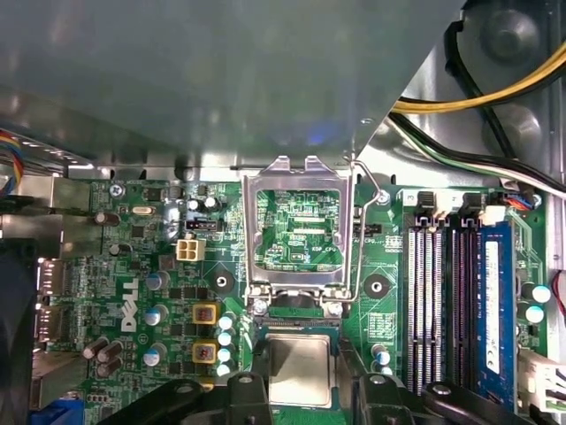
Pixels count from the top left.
[request] Depth-wise, which is further back, the surface at column 495, row 178 or the surface at column 240, row 387? Answer in a sentence.
[reply] Of the two, the surface at column 495, row 178 and the surface at column 240, row 387, the farther is the surface at column 495, row 178.
[request] Measure how much further back the cpu near column 301, row 367 is relative to the surface at column 325, row 98. Answer in a sentence.
[reply] The additional distance from the camera to the cpu near column 301, row 367, beyond the surface at column 325, row 98, is 66 mm.
[request] Tell me which of the surface at column 349, row 308 and the surface at column 363, row 93 sits nearer to the lens. Answer in a sentence.
[reply] Between the surface at column 349, row 308 and the surface at column 363, row 93, the one more in the foreground is the surface at column 363, row 93.
[request] Need depth of the surface at column 533, row 306 from the camera. Answer in a sentence.
[reply] From where the picture was taken, the surface at column 533, row 306 is about 155 mm away.
[request] What is the distance between the surface at column 533, row 306 and the cpu near column 301, row 367, measured point to point? Answer in a sentence.
[reply] The vector from the surface at column 533, row 306 to the cpu near column 301, row 367 has a length of 108 mm.
[request] What distance is there between the surface at column 414, row 201 and the surface at column 240, row 387? Answer in a sentence.
[reply] The surface at column 414, row 201 and the surface at column 240, row 387 sit about 114 mm from each other.
